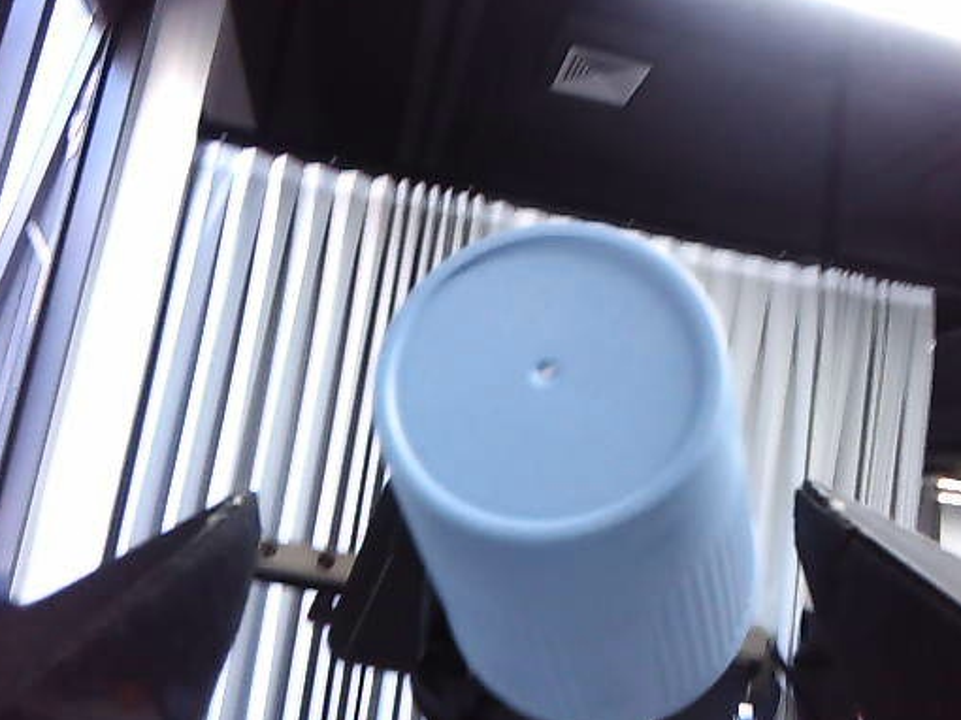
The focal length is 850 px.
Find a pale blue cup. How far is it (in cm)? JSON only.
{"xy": [558, 423], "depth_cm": 13.2}
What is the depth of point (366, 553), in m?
0.281
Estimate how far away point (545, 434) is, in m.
0.131
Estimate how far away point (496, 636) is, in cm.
14.3
